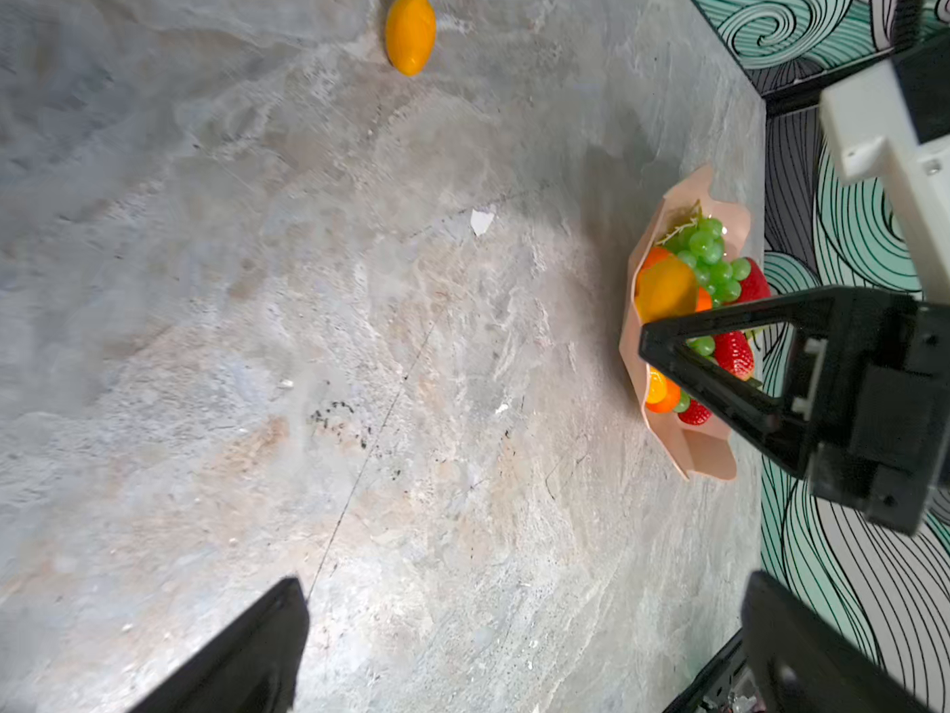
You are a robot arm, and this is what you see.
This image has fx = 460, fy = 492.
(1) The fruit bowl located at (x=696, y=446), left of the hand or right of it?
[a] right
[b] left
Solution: a
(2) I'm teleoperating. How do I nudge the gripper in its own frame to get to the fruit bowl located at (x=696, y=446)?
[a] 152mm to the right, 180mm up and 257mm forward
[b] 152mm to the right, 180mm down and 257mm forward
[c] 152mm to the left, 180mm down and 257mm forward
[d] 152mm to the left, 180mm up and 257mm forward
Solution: b
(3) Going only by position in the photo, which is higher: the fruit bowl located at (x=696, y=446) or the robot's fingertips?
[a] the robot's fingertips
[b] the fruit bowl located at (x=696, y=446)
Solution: b
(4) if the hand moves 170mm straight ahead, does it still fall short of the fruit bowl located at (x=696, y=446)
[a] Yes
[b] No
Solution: a
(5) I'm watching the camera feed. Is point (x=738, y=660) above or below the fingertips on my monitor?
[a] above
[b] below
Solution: b
